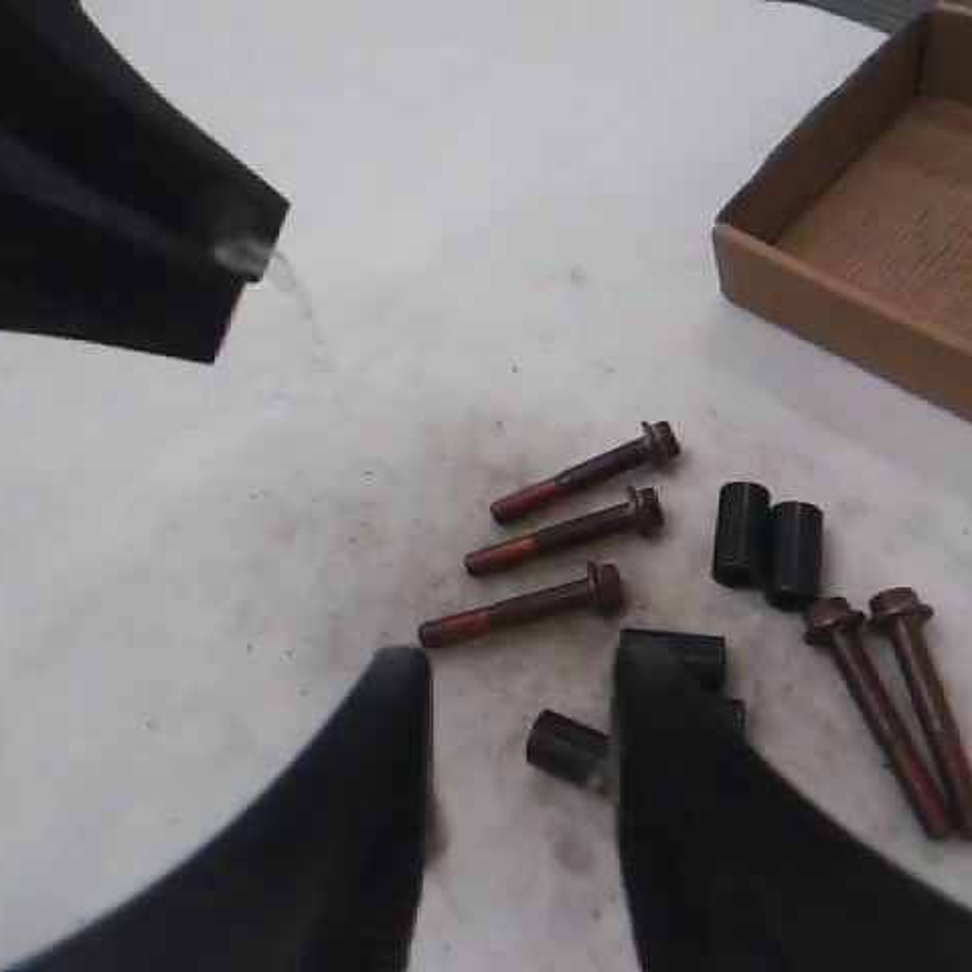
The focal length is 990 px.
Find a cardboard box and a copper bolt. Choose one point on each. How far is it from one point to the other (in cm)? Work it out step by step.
Cardboard box: at (956, 223), depth ≈ 40.6 cm
Copper bolt: at (600, 592), depth ≈ 34.2 cm
Offset across the image ≈ 20.5 cm
Depth offset = 40.6 - 34.2 = 6.4 cm
Distance = sqrt(offset across the image^2 + depth offset^2) = sqrt(20.5^2 + 6.4^2) = 21.5 cm
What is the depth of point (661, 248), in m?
0.44
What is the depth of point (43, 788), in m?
0.36
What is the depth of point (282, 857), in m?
0.07
